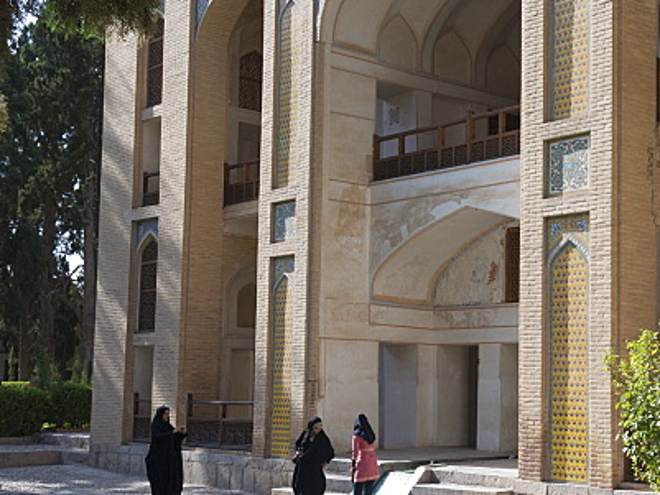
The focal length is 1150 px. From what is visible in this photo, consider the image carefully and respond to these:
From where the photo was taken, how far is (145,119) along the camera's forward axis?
2232 cm

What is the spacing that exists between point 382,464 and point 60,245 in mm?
23237

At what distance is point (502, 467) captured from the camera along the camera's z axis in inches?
616

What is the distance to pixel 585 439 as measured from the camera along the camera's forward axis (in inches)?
523

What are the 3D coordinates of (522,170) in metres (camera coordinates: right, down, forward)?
(2.44, -0.98, 14.35)

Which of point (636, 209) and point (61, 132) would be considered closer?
point (636, 209)

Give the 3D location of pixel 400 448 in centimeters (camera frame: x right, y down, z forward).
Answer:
(119, 337, 1913)

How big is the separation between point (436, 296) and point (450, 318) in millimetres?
425

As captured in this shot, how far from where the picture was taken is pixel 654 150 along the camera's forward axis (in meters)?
13.5

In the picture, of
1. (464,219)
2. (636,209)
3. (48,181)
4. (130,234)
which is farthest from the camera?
(48,181)

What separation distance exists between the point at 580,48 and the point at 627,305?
10.6 ft

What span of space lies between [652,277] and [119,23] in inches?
357

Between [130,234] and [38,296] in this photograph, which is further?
[38,296]

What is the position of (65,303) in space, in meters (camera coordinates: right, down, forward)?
(-8.34, 1.80, 37.58)

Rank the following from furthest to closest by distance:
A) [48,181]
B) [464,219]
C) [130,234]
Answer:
1. [48,181]
2. [130,234]
3. [464,219]

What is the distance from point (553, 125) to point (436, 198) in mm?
3593

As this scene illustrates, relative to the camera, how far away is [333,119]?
1838 cm

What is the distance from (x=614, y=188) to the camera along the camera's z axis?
13149 millimetres

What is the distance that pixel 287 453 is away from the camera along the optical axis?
59.2ft

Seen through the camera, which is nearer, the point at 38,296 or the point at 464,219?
the point at 464,219

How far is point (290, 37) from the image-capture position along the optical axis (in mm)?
19071

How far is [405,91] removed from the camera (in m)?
19.8

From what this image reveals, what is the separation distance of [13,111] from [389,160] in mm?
18269
